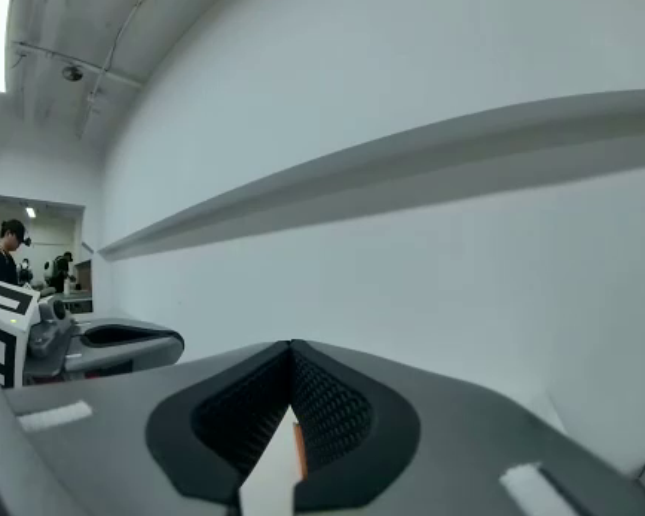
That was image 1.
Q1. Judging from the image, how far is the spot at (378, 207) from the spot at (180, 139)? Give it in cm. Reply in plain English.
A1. 110.0 centimetres

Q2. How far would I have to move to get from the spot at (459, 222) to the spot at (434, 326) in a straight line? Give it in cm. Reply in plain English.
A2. Estimated: 29.3 centimetres.

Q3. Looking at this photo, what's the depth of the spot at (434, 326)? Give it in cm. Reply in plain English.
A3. The camera is 60.5 centimetres from the spot at (434, 326).

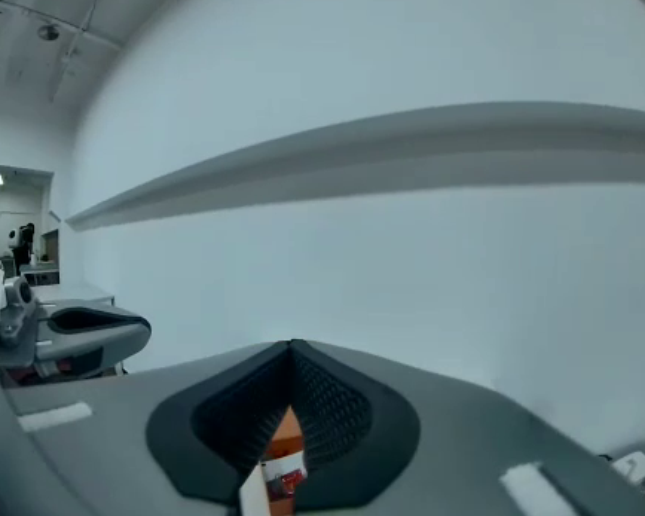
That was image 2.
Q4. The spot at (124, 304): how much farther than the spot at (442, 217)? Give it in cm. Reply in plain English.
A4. Something like 78.0 centimetres.

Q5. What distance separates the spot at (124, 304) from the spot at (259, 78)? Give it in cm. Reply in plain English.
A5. It comes to 182.6 centimetres.

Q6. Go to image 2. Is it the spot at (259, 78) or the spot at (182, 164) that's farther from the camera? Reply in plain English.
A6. That's the spot at (182, 164).

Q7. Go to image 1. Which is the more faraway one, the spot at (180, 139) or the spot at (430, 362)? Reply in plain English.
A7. The spot at (180, 139) is more distant.

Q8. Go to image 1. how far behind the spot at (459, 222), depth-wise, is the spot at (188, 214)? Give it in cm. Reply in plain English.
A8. Around 46.5 centimetres, I think.

